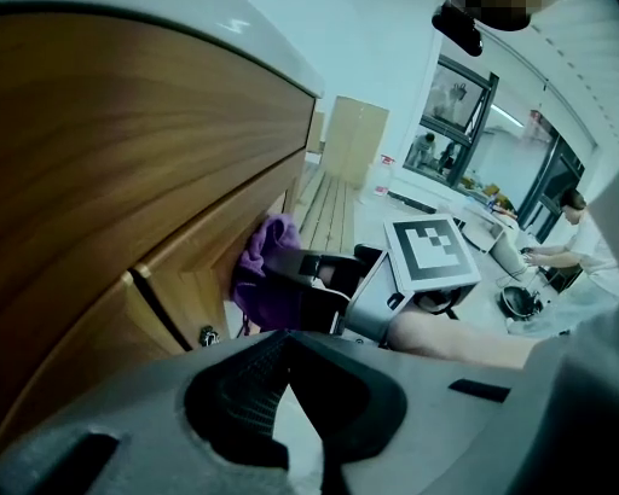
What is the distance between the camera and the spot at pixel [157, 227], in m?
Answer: 0.05
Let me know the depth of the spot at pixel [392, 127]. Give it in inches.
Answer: 71
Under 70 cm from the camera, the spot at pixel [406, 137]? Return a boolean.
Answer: False
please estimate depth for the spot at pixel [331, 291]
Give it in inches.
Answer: 5
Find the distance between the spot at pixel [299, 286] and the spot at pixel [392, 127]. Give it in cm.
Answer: 238
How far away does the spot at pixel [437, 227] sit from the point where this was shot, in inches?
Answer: 5
